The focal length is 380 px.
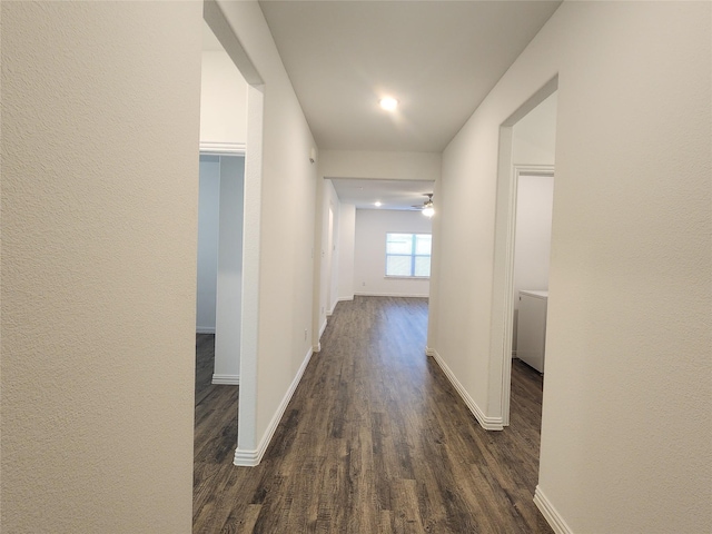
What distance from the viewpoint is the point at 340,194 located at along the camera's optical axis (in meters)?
8.05

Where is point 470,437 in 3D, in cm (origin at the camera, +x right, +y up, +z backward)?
(80, -120, -264)

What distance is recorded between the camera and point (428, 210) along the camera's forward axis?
745 centimetres

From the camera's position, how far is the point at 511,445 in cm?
256

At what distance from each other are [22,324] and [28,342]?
0.11ft

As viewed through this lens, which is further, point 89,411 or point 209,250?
point 209,250

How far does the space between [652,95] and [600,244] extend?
531 millimetres

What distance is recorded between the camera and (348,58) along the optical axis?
7.99 ft

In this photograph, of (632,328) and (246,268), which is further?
(246,268)

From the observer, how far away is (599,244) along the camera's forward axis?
1478 millimetres

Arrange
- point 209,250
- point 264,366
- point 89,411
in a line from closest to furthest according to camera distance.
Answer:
point 89,411 < point 264,366 < point 209,250

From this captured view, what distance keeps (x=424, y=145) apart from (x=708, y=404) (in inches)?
151

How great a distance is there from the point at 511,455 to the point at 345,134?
10.8 feet

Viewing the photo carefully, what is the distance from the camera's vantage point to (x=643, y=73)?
4.14ft

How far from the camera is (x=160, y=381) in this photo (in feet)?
3.55

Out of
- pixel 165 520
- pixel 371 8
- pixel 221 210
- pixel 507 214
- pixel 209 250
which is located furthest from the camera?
pixel 209 250

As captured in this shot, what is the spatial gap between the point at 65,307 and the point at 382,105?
2929 millimetres

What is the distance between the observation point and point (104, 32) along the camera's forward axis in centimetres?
79

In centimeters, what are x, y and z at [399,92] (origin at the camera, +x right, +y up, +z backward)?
(34, 136, -293)

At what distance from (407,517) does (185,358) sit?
52.1 inches

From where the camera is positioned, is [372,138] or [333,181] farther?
[333,181]

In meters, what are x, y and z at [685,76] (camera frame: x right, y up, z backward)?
(0.96, 0.56, -1.09)

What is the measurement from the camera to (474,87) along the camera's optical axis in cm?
280
